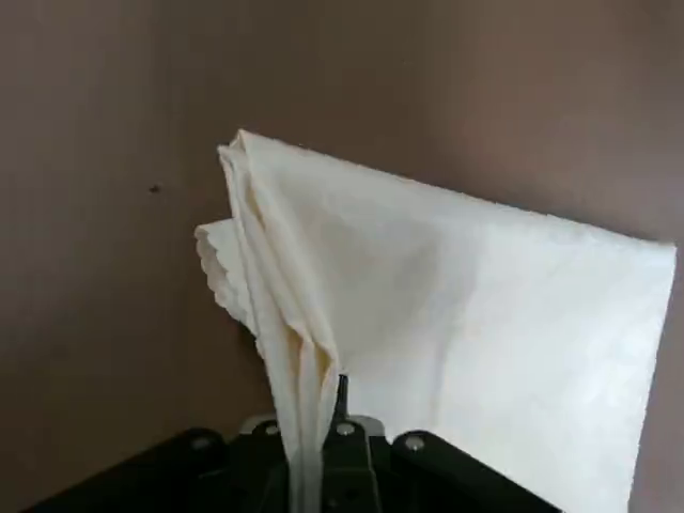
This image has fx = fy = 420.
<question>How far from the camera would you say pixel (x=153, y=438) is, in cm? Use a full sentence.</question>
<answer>The distance from the camera to pixel (x=153, y=438) is 18.8 cm.</answer>
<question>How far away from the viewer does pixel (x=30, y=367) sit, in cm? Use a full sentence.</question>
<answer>Looking through the camera, pixel (x=30, y=367) is about 16.6 cm away.</answer>
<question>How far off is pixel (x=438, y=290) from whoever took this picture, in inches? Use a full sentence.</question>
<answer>The distance between the lens and pixel (x=438, y=290) is 8.4 in.</answer>
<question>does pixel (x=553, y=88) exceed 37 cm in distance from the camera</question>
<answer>No.</answer>
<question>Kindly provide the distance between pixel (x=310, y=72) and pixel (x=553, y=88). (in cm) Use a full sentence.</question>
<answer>From pixel (x=310, y=72) to pixel (x=553, y=88) it is 16.0 cm.</answer>
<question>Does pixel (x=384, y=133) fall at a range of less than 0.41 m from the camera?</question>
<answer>Yes.</answer>
